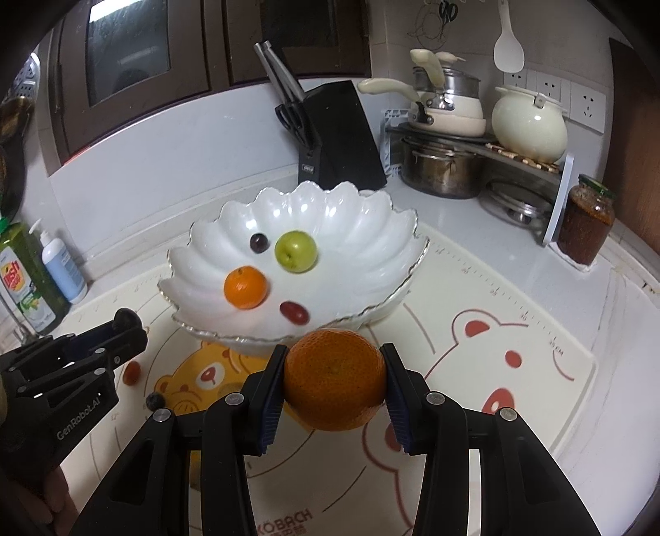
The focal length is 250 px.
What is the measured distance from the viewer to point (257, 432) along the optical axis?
63 millimetres

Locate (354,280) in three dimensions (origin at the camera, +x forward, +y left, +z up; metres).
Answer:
(0.287, -0.023, 0.003)

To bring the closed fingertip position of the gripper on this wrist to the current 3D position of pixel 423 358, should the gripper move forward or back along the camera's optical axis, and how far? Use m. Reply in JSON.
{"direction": "forward", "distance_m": 0.085}

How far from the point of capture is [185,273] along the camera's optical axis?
0.257 metres

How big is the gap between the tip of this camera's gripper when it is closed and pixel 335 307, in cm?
13.1

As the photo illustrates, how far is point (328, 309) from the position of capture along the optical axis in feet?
0.848

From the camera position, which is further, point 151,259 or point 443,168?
point 443,168

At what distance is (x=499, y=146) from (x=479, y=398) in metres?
0.440

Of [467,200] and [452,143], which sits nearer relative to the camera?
[452,143]

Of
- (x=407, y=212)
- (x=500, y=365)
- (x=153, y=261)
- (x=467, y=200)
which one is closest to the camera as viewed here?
(x=500, y=365)

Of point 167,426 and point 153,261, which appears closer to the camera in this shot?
point 167,426

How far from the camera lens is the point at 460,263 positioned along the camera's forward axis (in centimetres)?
31.1

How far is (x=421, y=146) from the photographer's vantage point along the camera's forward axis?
43.4cm

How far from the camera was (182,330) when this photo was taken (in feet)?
0.839

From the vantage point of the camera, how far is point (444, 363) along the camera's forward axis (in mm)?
207

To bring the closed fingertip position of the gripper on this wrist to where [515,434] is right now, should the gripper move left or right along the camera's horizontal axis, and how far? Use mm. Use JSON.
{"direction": "right", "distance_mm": 53}

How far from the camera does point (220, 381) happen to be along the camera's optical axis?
207mm

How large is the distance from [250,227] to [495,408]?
14.61 inches

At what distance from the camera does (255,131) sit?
1.356 ft

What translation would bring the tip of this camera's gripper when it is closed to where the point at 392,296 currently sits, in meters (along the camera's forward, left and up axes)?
(0.048, -0.041, 0.028)

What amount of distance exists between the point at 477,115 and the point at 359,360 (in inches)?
20.82

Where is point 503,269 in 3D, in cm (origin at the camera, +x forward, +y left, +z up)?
(29.6, -23.5, 2.0)

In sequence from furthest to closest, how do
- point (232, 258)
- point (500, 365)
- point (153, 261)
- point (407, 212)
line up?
point (153, 261), point (232, 258), point (407, 212), point (500, 365)

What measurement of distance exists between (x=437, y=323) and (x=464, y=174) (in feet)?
1.161

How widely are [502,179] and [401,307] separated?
418mm

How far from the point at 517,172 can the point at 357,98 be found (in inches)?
15.86

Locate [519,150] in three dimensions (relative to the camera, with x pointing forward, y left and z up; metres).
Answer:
(0.312, -0.327, 0.235)
